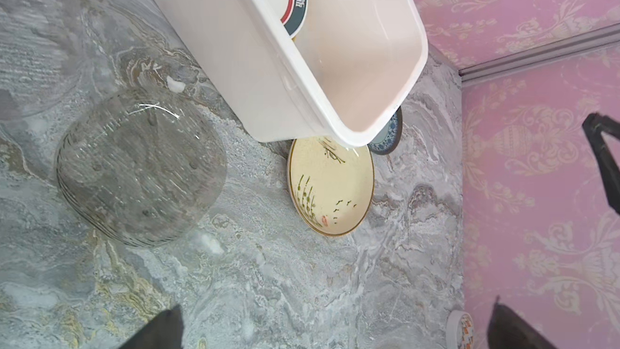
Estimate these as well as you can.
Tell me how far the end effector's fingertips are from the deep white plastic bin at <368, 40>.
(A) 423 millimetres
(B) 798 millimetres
A
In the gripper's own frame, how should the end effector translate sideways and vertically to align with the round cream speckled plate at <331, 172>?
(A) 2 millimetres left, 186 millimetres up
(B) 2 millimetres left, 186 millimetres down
B
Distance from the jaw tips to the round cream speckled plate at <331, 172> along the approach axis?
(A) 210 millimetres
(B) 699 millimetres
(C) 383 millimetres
C
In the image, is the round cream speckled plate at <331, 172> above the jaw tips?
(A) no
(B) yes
B
